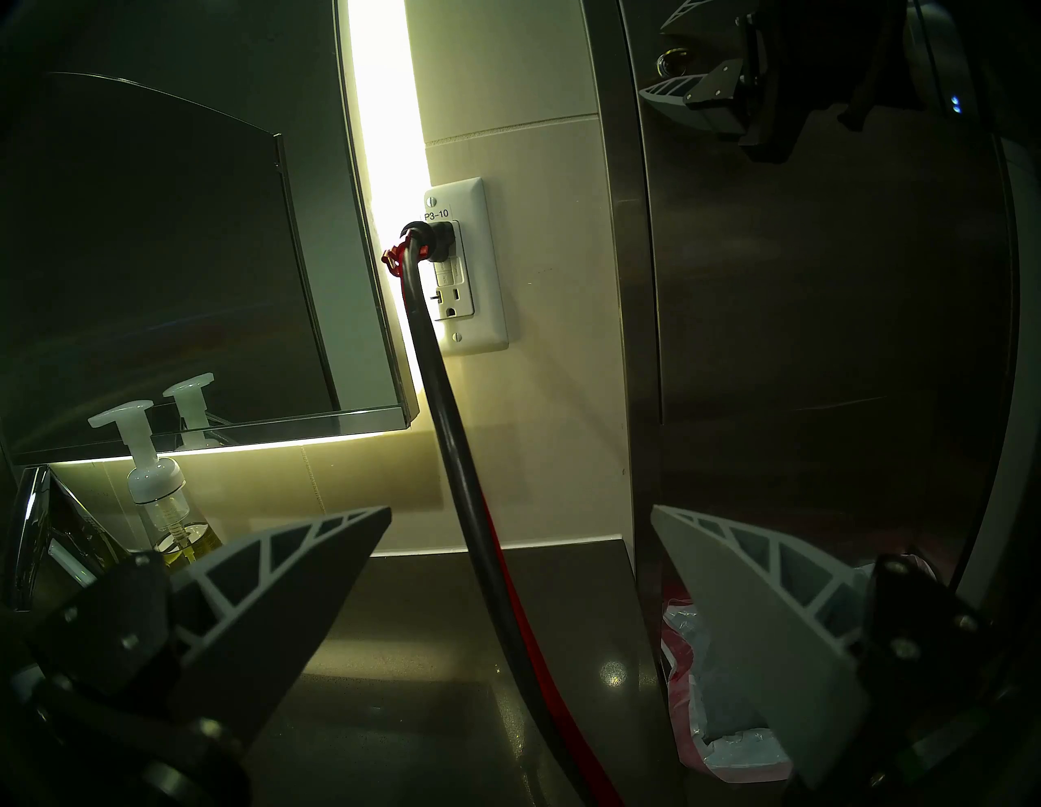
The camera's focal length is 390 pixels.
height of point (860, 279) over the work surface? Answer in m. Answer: 0.202
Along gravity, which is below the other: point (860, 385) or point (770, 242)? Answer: point (860, 385)
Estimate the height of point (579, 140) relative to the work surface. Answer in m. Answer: 0.318
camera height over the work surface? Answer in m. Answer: 0.238
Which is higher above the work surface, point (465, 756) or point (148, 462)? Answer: point (148, 462)
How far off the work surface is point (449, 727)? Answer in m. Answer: 0.000
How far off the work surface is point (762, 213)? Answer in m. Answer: 0.254
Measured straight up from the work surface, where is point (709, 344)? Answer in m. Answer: 0.164
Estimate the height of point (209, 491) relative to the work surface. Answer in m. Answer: 0.084
